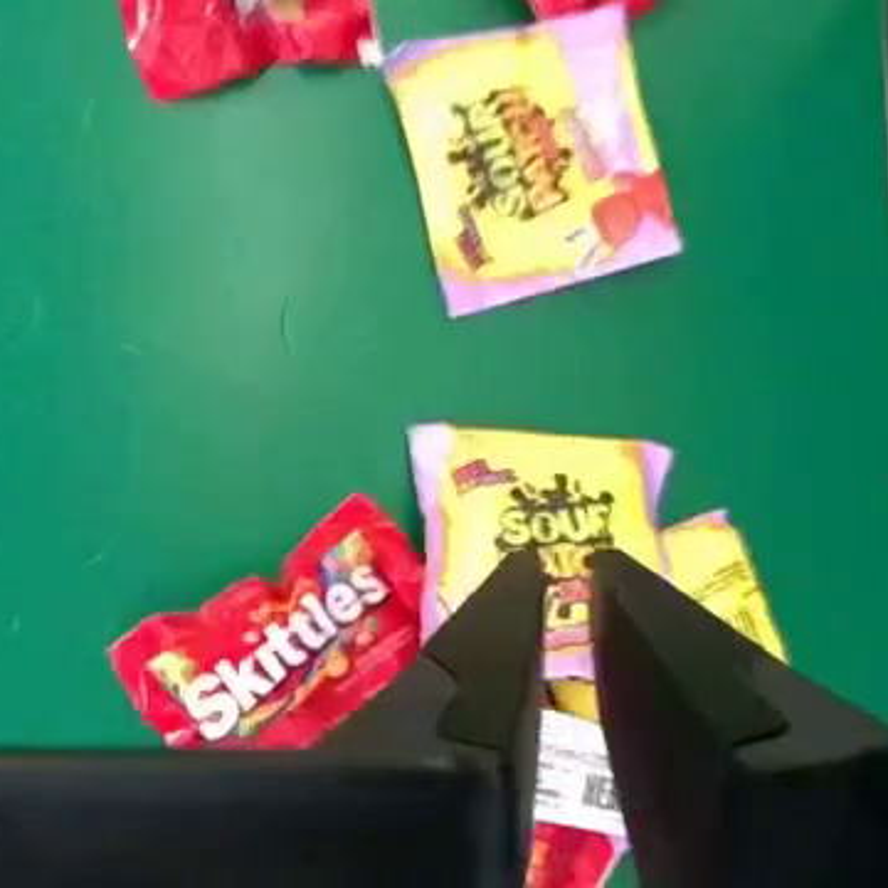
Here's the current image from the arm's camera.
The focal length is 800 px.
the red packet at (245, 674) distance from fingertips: 5 inches
